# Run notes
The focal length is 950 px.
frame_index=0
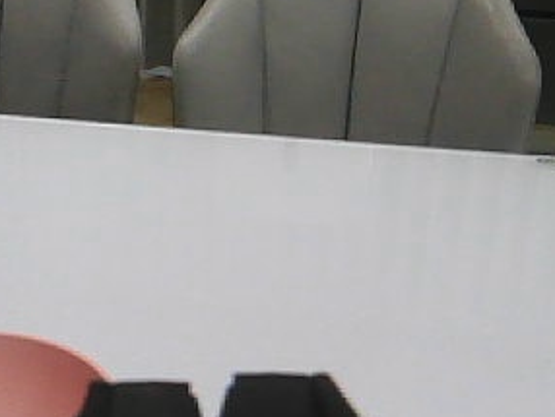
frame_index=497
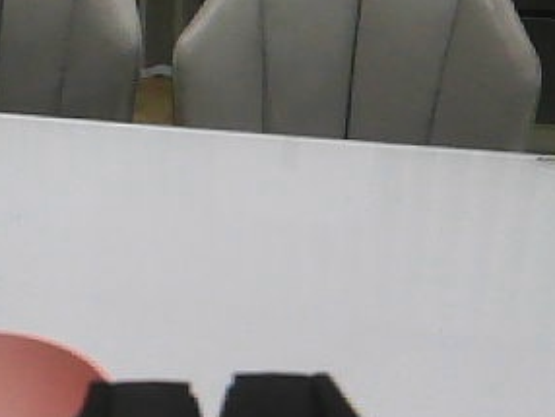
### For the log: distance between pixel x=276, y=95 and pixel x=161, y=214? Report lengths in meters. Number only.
0.653

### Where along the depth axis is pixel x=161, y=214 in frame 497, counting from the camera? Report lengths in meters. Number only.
0.721

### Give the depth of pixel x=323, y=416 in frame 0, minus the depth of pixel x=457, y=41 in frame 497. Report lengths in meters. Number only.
-1.188

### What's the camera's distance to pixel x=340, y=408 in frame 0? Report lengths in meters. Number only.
0.106

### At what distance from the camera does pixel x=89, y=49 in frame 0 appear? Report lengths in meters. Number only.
1.328

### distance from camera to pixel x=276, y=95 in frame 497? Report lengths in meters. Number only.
1.348

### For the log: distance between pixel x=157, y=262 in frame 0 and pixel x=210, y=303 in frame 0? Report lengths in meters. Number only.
0.066

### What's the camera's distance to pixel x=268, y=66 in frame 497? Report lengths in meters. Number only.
1.339

